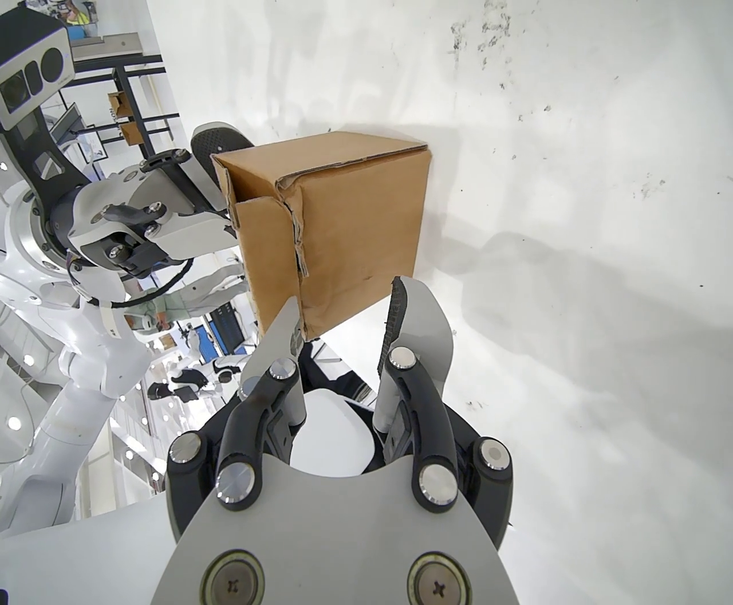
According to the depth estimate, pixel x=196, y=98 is 375 mm from the camera.
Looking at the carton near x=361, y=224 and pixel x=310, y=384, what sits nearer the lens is the carton near x=361, y=224.
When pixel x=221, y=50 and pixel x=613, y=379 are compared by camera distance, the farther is pixel x=221, y=50.
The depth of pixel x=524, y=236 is 110 mm.
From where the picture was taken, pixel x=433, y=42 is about 104 mm away.
